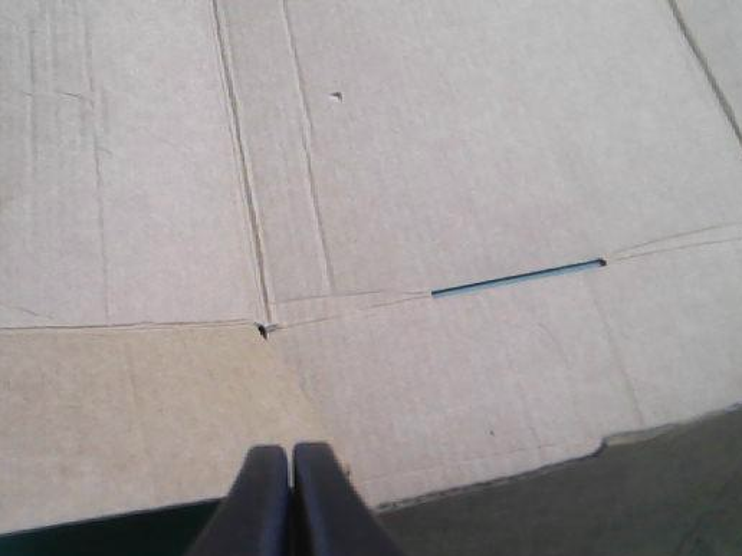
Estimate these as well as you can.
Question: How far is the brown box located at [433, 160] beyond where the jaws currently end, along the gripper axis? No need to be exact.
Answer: 7 in

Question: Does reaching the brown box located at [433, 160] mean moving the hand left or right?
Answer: right

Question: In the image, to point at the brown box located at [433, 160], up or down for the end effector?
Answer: up

